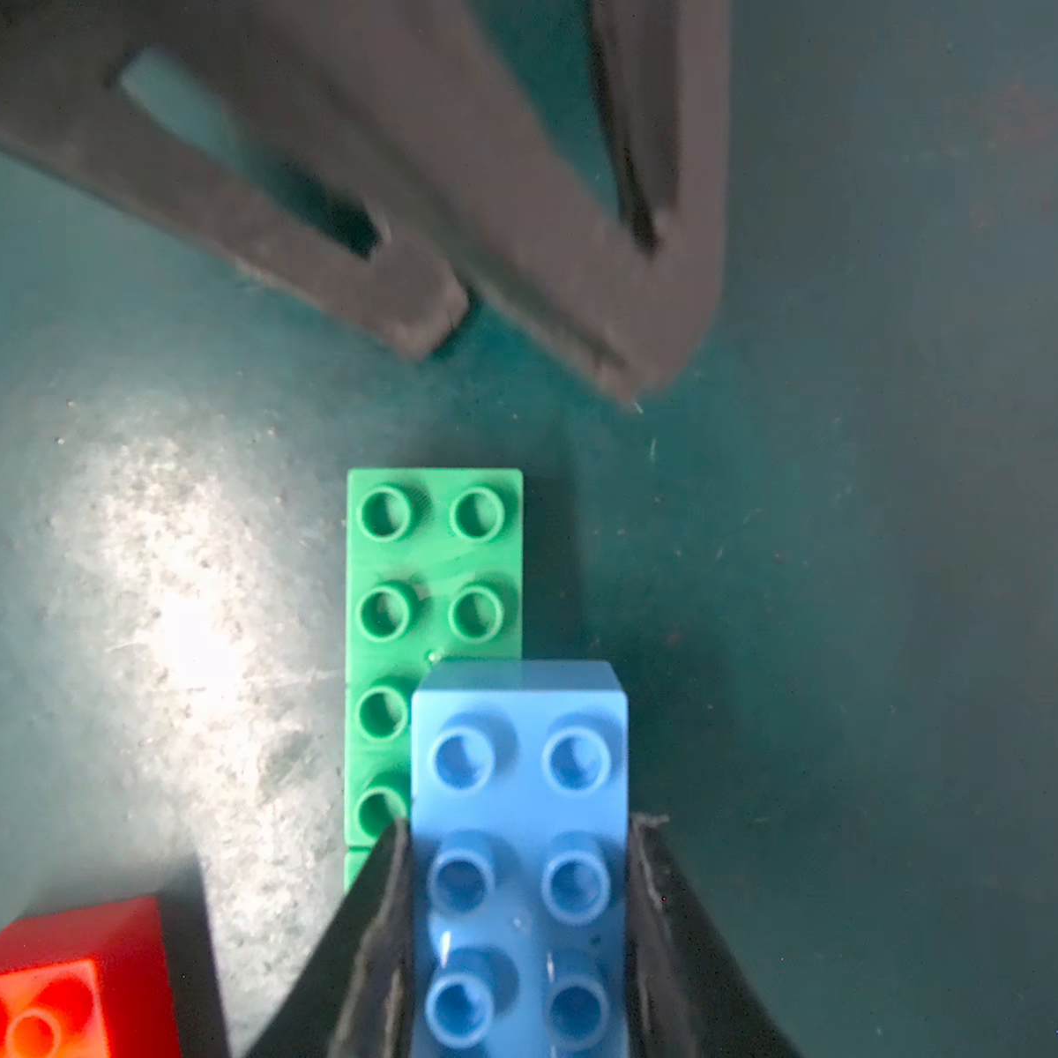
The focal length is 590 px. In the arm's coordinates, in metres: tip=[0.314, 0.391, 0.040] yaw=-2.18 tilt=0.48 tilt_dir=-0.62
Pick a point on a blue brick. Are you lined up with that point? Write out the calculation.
Blue brick: at (521, 740)
Going straight down, the gripper lands at: (523, 867)
Error right in the picture ≈ -0.001 m
Error up in the picture ≈ 0.024 m
Picture right, in the arm's axes = (cos(yaw), sin(yaw)) = (cos(-2.18), sin(-2.18)) = (-0.572, -0.820)
Picture up, in the arm's axes = (-sin(yaw), cos(yaw)) = (0.820, -0.572)
Move = error right * picture right + error up * picture up = -0.001 * (-0.572, -0.820) + 0.024 * (0.820, -0.572) = (0.020, -0.013) m
New position = tip + move = (0.314, 0.391) + (0.020, -0.013) = (0.334, 0.378) m
Length of the move = sqrt(0.020^2 + (-0.013)^2) = 0.024 m
Lined up (within 0.02 m)? 0.024 >= 0.02, so no
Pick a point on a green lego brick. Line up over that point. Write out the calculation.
Green lego brick: at (433, 523)
Going straight down, the gripper lands at: (523, 867)
Error right in the picture ≈ -0.015 m
Error up in the picture ≈ 0.052 m
Picture right, in the arm's axes = (cos(yaw), sin(yaw)) = (cos(-2.18), sin(-2.18)) = (-0.572, -0.820)
Picture up, in the arm's axes = (-sin(yaw), cos(yaw)) = (0.820, -0.572)
Move = error right * picture right + error up * picture up = -0.015 * (-0.572, -0.820) + 0.052 * (0.820, -0.572) = (0.051, -0.017) m
New position = tip + move = (0.314, 0.391) + (0.051, -0.017) = (0.365, 0.374) m
Length of the move = sqrt(0.051^2 + (-0.017)^2) = 0.054 m
Lined up already (within 0.02 m)? 0.054 >= 0.02, so no
